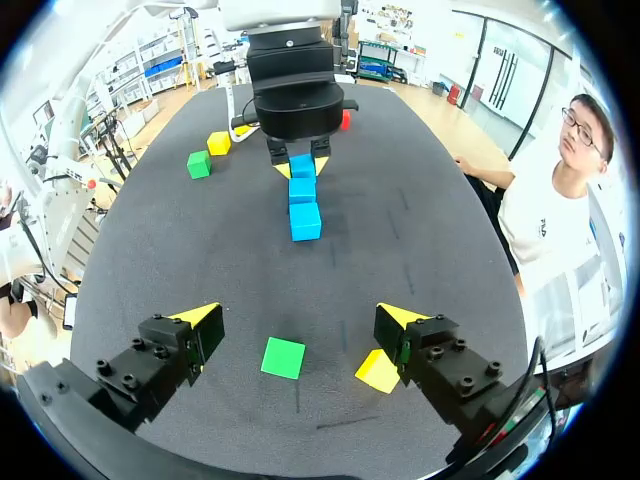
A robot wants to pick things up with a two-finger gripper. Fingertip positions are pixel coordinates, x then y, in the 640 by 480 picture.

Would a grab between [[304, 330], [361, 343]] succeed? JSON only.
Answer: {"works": false, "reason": "slips"}

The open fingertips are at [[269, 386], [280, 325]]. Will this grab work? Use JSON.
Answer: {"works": true}

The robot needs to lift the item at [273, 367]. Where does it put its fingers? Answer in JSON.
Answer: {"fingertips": [[257, 350], [314, 363]]}

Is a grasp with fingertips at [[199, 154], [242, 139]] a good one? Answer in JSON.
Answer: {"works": true}

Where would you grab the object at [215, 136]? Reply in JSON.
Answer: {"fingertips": [[207, 148], [235, 145]]}

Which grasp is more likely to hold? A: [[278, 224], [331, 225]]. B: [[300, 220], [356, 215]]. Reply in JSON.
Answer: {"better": "A", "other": "finger_hits_object"}

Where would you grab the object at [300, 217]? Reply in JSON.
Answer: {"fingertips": [[281, 228], [327, 224]]}

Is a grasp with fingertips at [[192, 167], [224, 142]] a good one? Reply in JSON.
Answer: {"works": false, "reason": "finger_hits_object"}

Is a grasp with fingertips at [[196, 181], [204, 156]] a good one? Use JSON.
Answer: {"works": true}

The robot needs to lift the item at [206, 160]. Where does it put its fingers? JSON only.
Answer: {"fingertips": [[187, 171], [216, 165]]}

